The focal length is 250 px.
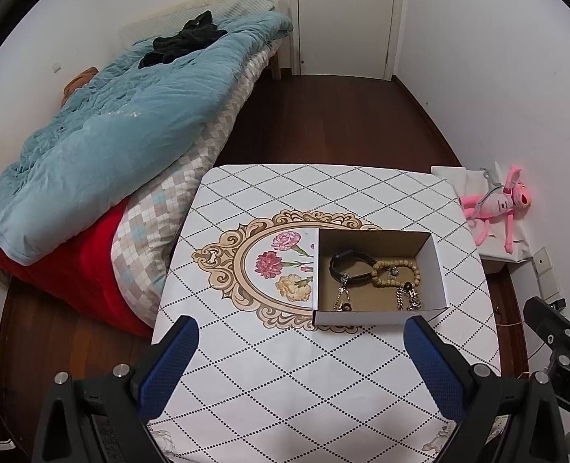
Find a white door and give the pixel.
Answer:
(346, 17)

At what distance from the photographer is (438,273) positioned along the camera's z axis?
29.1 cm

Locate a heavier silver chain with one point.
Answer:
(412, 299)

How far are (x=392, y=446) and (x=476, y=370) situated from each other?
0.965 ft

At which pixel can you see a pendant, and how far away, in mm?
(342, 297), 351 mm

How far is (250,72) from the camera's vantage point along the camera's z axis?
98.1 cm

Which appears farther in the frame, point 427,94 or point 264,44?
point 427,94

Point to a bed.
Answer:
(107, 131)

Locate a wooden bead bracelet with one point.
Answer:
[395,273]

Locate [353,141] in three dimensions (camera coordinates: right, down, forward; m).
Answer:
(0.378, -0.507, 1.301)

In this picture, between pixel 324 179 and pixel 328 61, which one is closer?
pixel 324 179

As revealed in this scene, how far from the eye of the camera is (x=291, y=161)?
1.215 metres

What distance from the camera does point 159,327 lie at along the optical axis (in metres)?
0.338

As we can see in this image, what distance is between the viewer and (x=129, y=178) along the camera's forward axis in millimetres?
414

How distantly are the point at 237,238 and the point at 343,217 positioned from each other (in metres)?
0.191

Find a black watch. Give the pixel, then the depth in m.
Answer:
(348,267), 0.377 m

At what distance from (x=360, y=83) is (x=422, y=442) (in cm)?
233.0

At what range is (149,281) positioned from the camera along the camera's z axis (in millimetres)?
403

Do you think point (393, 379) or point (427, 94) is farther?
point (427, 94)

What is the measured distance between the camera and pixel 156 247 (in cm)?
43.7

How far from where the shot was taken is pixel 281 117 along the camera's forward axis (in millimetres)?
1487

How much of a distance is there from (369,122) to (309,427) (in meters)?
1.593

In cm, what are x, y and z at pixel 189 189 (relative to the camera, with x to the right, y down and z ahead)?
(-21.6, -9.7, 53.2)
